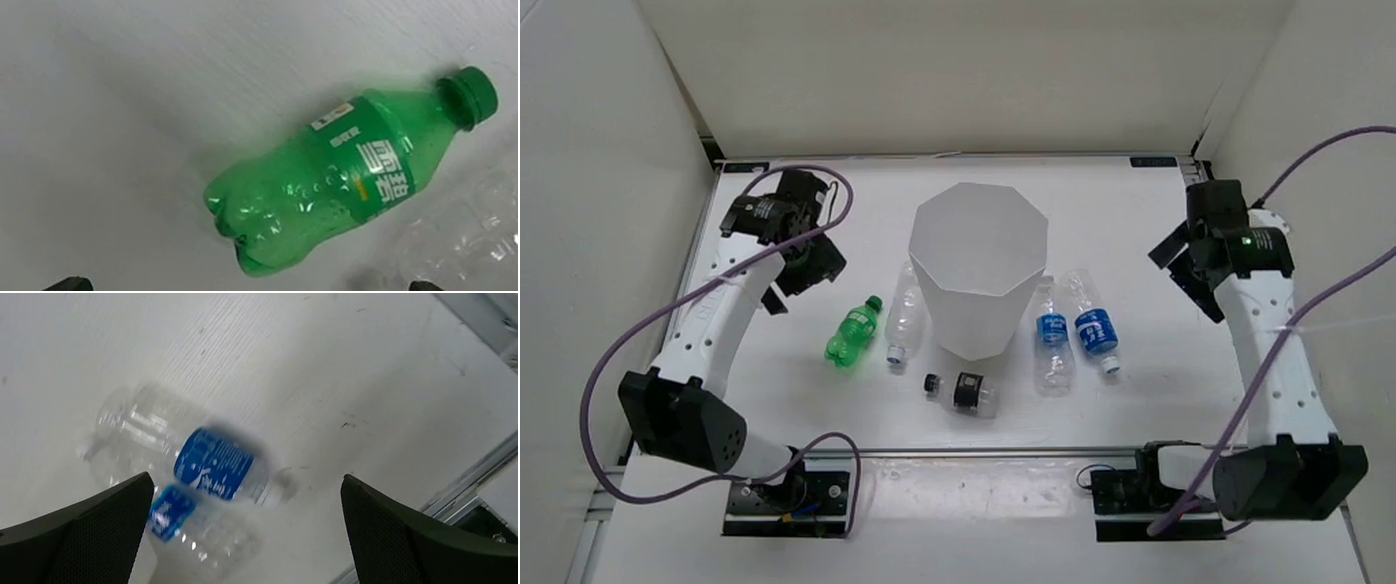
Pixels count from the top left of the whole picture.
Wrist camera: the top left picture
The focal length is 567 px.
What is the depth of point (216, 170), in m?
0.334
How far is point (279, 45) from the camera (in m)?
0.305
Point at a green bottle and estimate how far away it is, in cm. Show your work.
Location: (343, 173)
Edges: (224, 237), (492, 85)
Apparent size = √((492 - 224)² + (237 - 85)²) = 308 px
Physical size ≈ 15.9 cm
Depth = focal length × physical size / apparent size = 567 × 15.9 / 308 = 29.3 cm
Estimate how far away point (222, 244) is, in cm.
35.6
